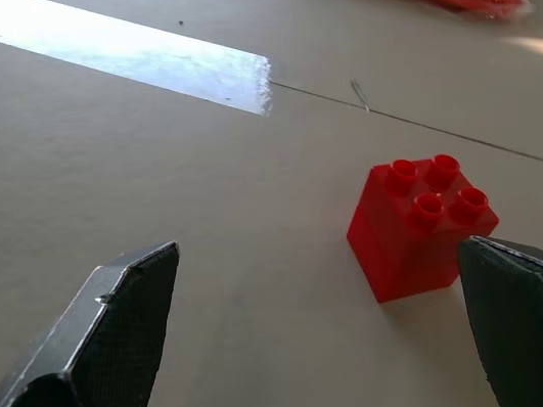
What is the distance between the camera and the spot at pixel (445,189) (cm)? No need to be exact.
about 13 centimeters
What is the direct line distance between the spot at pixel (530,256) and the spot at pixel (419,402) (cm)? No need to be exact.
about 6 centimeters
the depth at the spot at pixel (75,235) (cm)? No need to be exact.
about 14 centimeters
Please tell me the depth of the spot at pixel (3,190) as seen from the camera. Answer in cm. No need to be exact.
about 16 centimeters
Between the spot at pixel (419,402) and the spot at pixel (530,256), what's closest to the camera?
the spot at pixel (530,256)
